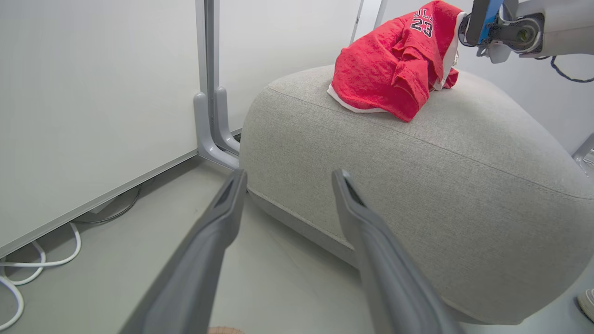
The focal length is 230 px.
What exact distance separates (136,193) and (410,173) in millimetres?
643

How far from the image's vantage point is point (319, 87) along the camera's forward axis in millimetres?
395

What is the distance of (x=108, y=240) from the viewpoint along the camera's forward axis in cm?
47.1

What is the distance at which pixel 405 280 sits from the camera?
54mm

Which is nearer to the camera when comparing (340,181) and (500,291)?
(340,181)

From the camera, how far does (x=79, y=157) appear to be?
402 mm

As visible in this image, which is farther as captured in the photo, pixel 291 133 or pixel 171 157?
pixel 171 157

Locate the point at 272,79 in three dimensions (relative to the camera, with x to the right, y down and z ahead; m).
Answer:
(-0.089, -0.313, 0.861)

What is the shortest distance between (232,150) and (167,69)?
297 millimetres

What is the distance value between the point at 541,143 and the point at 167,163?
0.745 metres

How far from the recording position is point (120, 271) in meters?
0.423

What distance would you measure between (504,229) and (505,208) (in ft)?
0.086

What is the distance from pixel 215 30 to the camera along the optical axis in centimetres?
55.9

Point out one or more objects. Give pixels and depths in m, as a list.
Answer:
- seat (441, 162): 0.288 m

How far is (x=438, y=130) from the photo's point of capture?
0.307m

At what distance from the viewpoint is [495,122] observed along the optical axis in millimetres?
331

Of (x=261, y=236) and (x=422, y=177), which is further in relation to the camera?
(x=261, y=236)

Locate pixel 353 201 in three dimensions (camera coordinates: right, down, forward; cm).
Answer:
(2.1, 1.5, 8.2)
